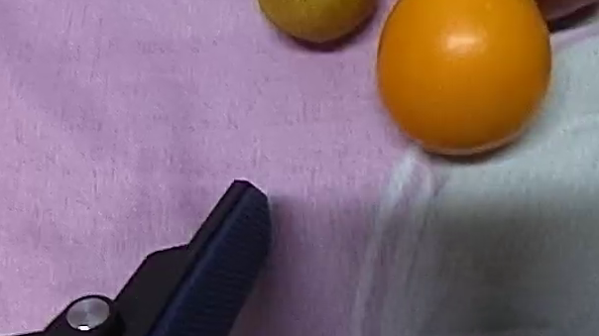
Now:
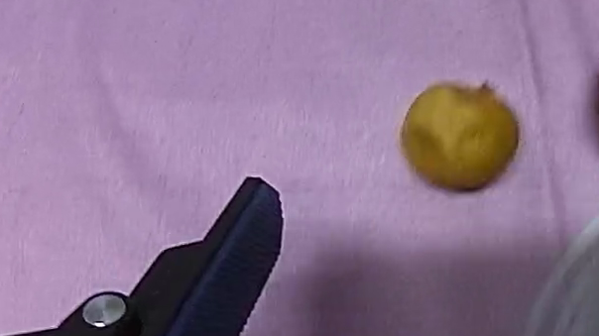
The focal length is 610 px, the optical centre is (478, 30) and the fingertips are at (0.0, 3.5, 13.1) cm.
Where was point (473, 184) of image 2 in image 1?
[330, 38]
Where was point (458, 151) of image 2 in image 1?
out of view
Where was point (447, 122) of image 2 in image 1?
out of view
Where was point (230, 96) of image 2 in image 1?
out of view
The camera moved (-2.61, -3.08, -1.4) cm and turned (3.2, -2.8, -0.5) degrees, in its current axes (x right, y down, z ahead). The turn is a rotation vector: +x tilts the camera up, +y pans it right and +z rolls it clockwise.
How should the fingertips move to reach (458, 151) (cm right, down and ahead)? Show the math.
Same point in image 1: out of view, so can't triangulate
Depth ≈ 14.4 cm
Right of the camera = (x - centre x) × depth / focal length = (458 - 478) × 14.4 / 610 = -0.5 cm
Down from the camera = (y - centre y) × depth / focal length = (151 - 30) × 14.4 / 610 = 2.9 cm
From the fingertips = (right, down, depth) - fingertips = (-0.5, 2.9, 14.4) - (0.0, 3.5, 13.1) = (-0.5, -0.6, 1.3) cm
Between the fingers? maybe
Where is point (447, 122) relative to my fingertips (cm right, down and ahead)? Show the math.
Same point in image 1: out of view, so can't triangulate
Depth ≈ 14.6 cm
Right of the camera = (x - centre x) × depth / focal length = (447 - 478) × 14.6 / 610 = -0.7 cm
Down from the camera = (y - centre y) × depth / focal length = (122 - 30) × 14.6 / 610 = 2.2 cm
From the fingertips = (right, down, depth) - fingertips = (-0.7, 2.2, 14.6) - (0.0, 3.5, 13.1) = (-0.7, -1.3, 1.5) cm
Between the fingers? no
